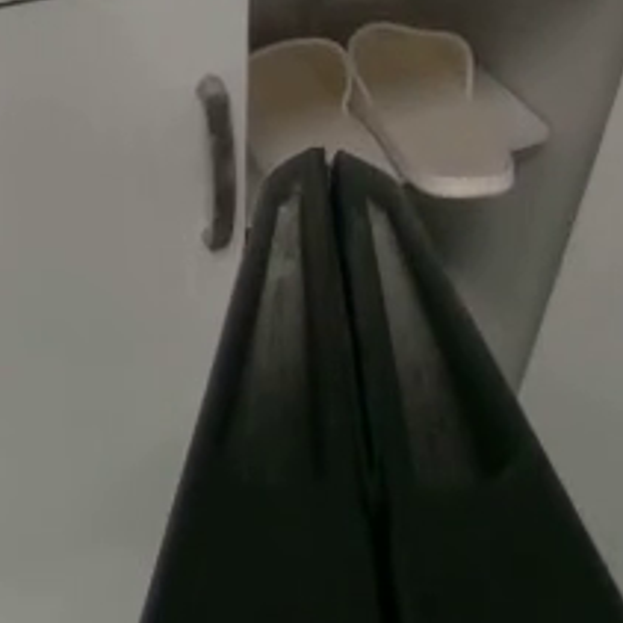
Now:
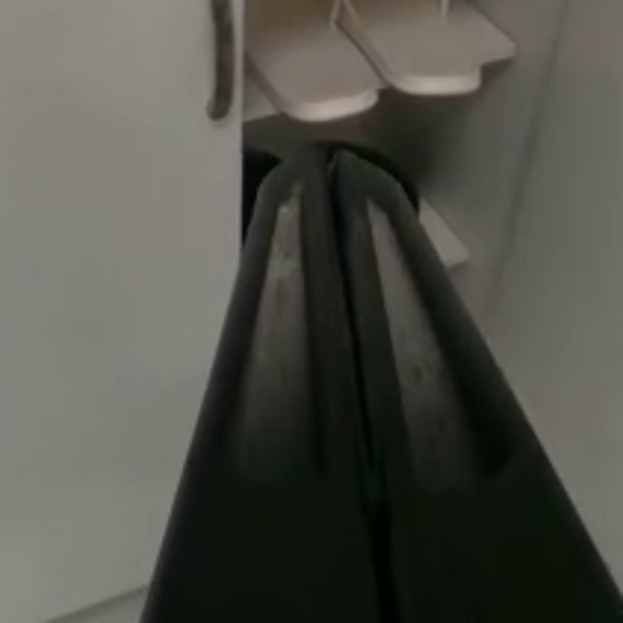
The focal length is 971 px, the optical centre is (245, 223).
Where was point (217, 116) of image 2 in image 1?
[216, 247]
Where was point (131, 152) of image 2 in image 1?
[115, 289]
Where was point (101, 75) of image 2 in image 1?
[79, 210]
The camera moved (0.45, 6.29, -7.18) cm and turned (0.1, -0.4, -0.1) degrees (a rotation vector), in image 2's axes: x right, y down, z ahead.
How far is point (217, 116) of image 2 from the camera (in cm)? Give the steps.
In image 1: (216, 247)
Lens distortion: small
Without the rotation = (216, 247) rotated by (-0.1, 0.4, 0.1) degrees = (223, 249)
Shift in y = 249 - 116 = 133 px
Pixels from centre = 249 - 223 = 26 px
Depth = (focal length · move down - pixels from centre · move ahead) / shift = (971 · 6.29 - 26 · (-7.18)) / 133 = (6107.59 - (-186.68)) / 133 = 6294.27 / 133 = 47.3 cm
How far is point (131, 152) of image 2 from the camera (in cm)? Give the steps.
In image 1: (115, 289)
Lens distortion: small
Without the rotation = (115, 289) rotated by (-0.1, 0.4, 0.1) degrees = (122, 290)
Shift in y = 290 - 152 = 138 px
Pixels from centre = 290 - 223 = 67 px
Depth = (focal length · move down - pixels from centre · move ahead) / shift = (971 · 6.29 - 67 · (-7.18)) / 138 = (6107.59 - (-481.06)) / 138 = 6588.65 / 138 = 47.7 cm
